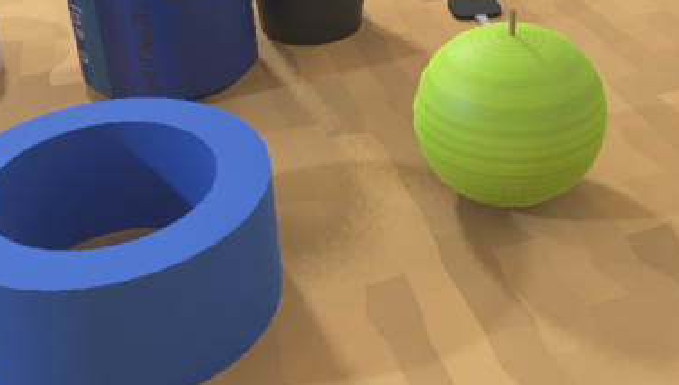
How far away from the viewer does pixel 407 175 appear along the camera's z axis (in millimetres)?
405

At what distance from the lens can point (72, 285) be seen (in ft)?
0.923

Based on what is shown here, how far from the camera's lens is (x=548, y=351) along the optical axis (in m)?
0.318

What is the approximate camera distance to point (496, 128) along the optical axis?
1.122 feet

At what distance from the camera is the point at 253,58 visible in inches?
18.92

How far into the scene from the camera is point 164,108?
1.192 feet

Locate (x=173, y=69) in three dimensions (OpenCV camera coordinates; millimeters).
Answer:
(-76, -56, 448)

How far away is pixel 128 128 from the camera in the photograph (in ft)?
1.177

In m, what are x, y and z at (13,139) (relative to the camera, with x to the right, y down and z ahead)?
(-0.116, -0.019, 0.350)

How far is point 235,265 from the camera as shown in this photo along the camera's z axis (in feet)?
1.001

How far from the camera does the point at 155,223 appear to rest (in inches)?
15.05
